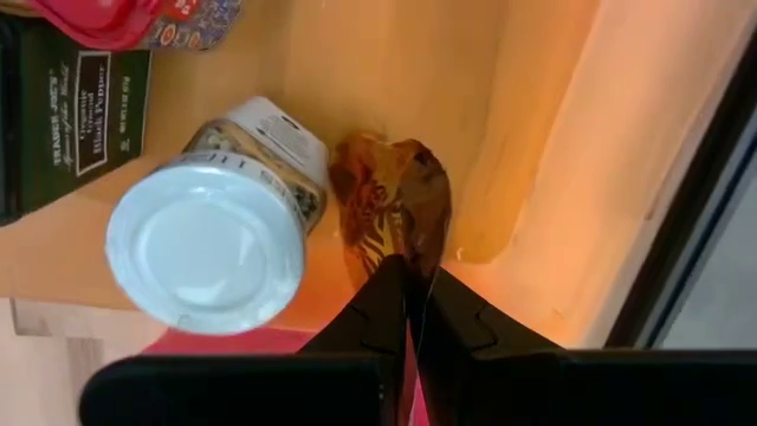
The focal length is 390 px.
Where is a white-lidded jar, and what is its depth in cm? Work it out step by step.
Position in the image: (212, 241)
Edges: (174, 160), (292, 297)
Size in the image = √((292 - 174)² + (297 - 160)²) = 181 px
Physical size ≈ 4.2 cm
Distance = focal length · physical size / size in the image = 390 · 4.2 / 181 = 9.0 cm
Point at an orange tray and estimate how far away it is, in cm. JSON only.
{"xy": [556, 178], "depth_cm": 21.2}
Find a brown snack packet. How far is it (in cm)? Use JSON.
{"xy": [390, 219], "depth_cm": 10.2}
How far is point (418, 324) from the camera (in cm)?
8.9
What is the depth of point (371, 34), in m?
0.176
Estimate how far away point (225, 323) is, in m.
0.098
